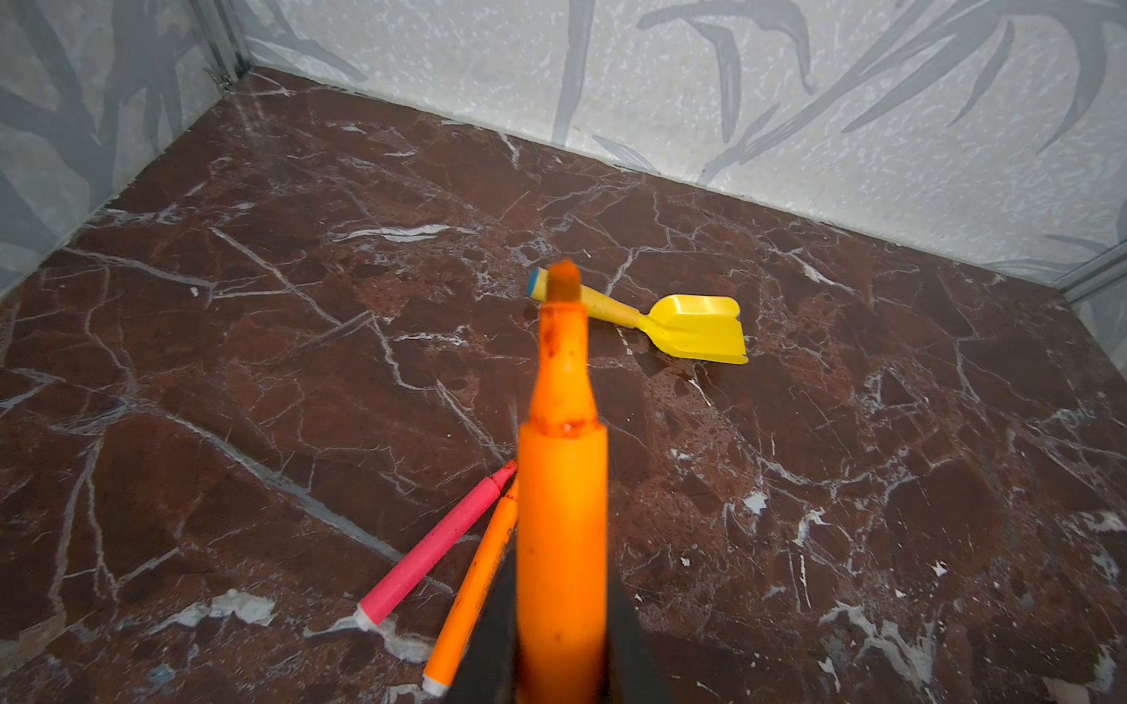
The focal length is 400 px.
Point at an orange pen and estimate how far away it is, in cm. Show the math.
Location: (561, 453)
Edge pixels: (520, 482), (607, 482)
Size in the image = 607 - 520 = 87 px
True size: about 1.4 cm
Distance from the camera = focal length * true size / size in the image = 400 * 1.4 / 87 = 6.4 cm
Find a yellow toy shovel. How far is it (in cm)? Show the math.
Location: (694, 328)
Edge pixels: (604, 320), (742, 331)
Size in the image = sqrt((742 - 604)^2 + (331 - 320)^2) = 138 px
True size: about 13.0 cm
Distance from the camera = focal length * true size / size in the image = 400 * 13.0 / 138 = 37.7 cm
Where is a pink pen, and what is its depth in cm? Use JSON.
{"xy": [424, 555], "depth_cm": 23.1}
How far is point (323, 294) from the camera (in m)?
0.318
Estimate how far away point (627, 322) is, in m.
0.356
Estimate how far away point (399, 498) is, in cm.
25.6
